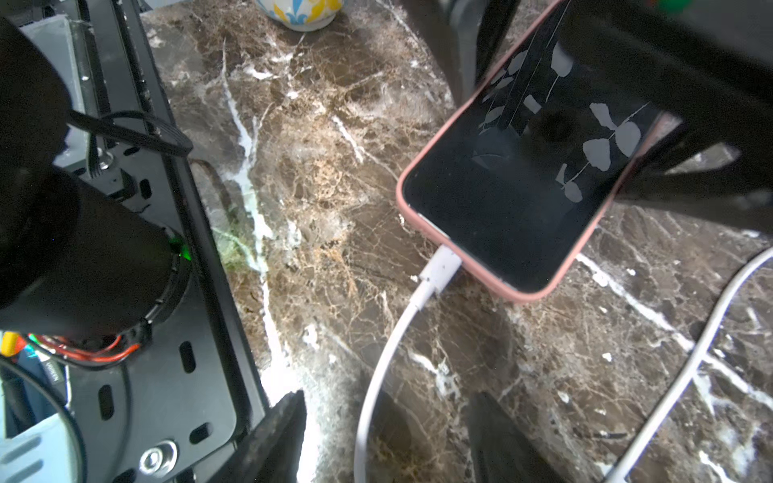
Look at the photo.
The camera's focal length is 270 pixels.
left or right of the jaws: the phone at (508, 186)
The answer is right.
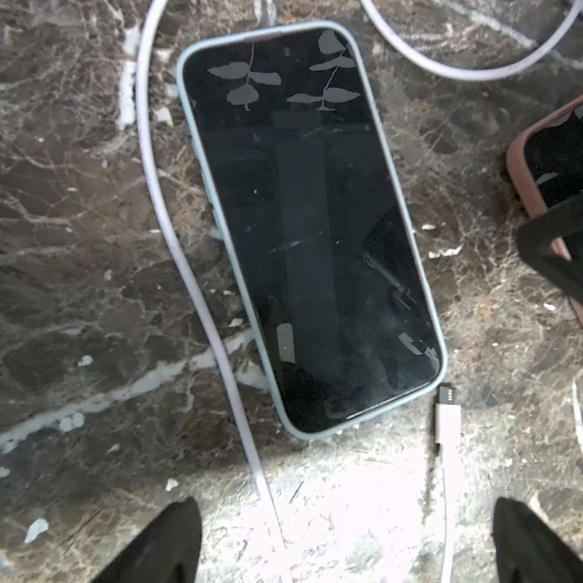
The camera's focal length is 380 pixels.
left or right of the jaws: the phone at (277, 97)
The answer is left.
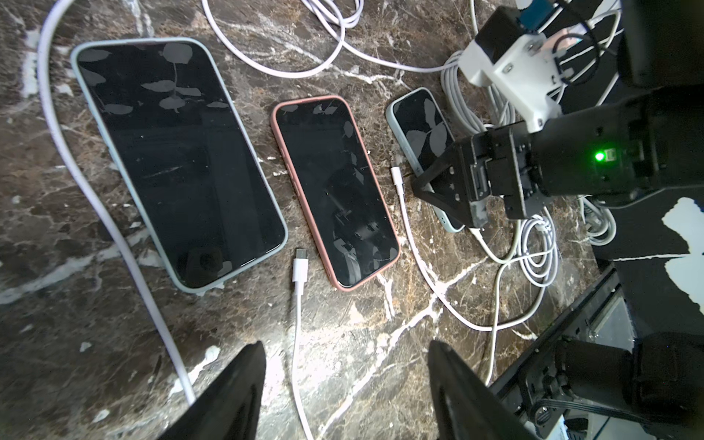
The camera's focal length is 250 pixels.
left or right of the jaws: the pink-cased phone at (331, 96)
The answer is left.
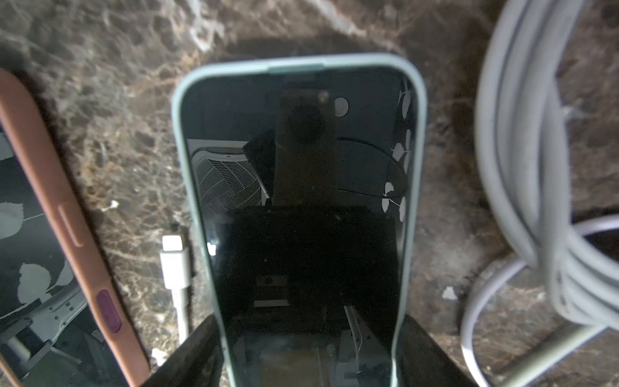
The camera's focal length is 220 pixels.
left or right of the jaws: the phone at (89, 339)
The answer is left.
